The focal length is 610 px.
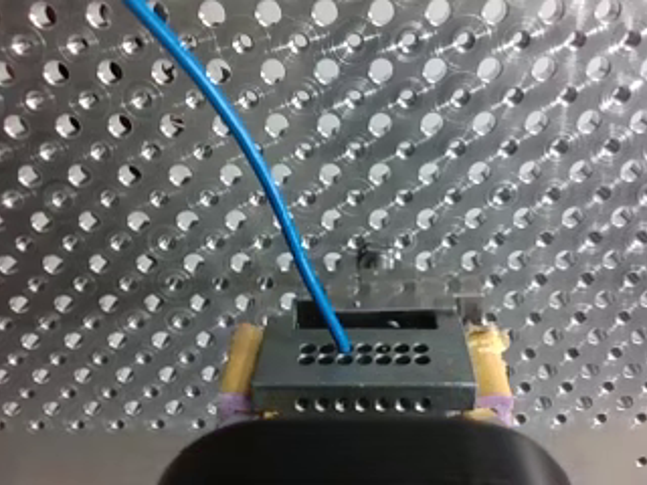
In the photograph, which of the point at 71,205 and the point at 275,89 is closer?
the point at 275,89

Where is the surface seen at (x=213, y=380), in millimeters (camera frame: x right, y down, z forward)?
(-53, 66, 294)

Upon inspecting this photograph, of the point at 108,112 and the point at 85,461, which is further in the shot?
the point at 85,461

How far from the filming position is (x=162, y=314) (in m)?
0.279

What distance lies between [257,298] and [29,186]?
10.2 cm

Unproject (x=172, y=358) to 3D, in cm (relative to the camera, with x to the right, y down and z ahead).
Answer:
(-7.0, 5.5, 28.9)

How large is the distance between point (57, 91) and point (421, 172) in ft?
0.466

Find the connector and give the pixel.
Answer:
(362, 368)

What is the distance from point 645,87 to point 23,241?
25.8 centimetres

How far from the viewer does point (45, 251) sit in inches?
10.52

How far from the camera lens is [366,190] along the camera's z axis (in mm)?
248

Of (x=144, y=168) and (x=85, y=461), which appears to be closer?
(x=144, y=168)

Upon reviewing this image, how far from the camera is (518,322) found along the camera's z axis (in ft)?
0.890

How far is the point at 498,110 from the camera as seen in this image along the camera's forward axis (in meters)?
0.230

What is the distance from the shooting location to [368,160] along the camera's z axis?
0.794 ft

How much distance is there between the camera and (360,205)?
25.0cm

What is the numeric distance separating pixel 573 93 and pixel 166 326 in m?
0.198

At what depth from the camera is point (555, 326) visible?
271 mm
